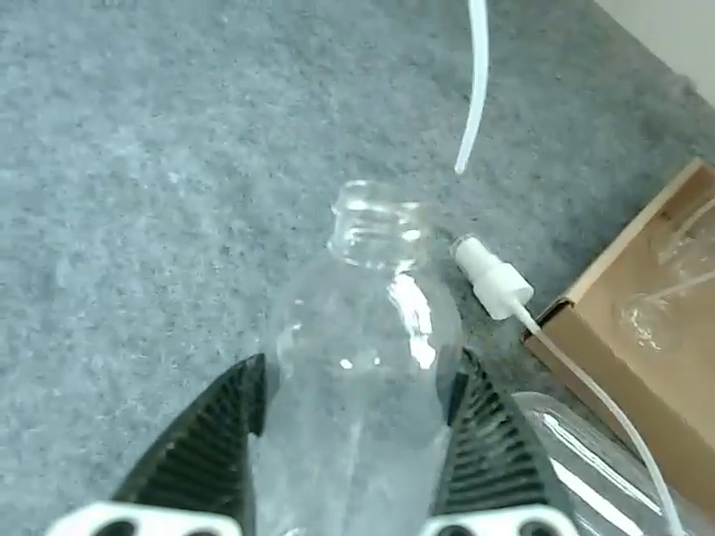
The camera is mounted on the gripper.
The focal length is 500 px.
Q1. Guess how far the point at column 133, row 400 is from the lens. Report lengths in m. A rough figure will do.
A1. Roughly 0.19 metres from the viewpoint.

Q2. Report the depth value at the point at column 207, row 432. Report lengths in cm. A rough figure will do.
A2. About 9 centimetres from the camera.

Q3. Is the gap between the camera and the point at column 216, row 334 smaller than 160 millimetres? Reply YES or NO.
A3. NO.

